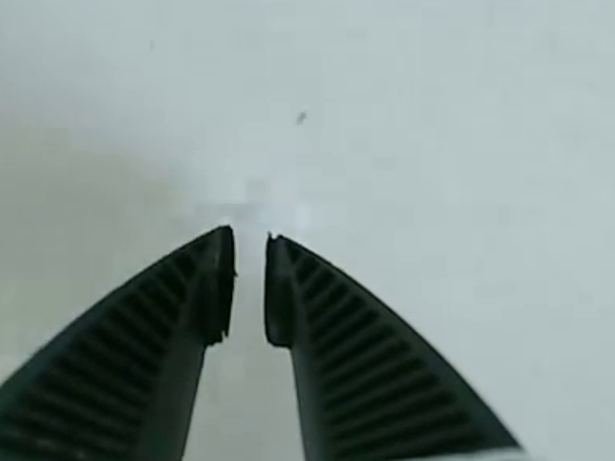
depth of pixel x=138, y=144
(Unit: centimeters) 15.3
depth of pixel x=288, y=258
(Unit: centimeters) 12.8
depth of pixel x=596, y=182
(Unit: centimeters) 16.2
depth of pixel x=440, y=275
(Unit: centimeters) 16.7
